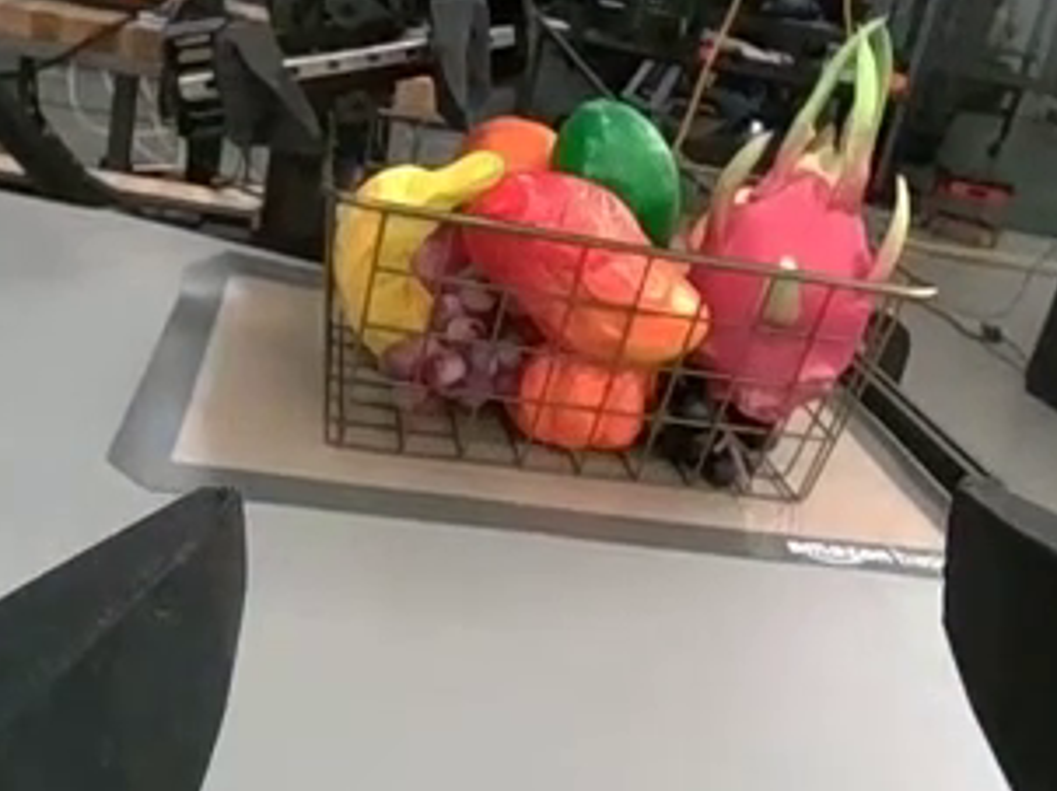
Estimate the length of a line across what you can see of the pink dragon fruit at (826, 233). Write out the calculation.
Actual size ≈ 9.4 cm
Edge pixels: (742, 149), (886, 293)
Size in the image = √((886 − 742)² + (293 − 149)²) = 204 px
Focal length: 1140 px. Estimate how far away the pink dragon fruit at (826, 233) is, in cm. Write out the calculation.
Distance from the camera = focal length × actual size ÷ size in the image = 1140 × 9.4 ÷ 204 = 52.5 cm
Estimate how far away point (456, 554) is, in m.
0.451
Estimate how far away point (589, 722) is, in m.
0.375
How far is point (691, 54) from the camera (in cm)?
434.6
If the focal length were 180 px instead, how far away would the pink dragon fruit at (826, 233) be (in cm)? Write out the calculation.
Distance from the camera = focal length × actual size ÷ size in the image = 180 × 9.4 ÷ 204 = 8.3 cm
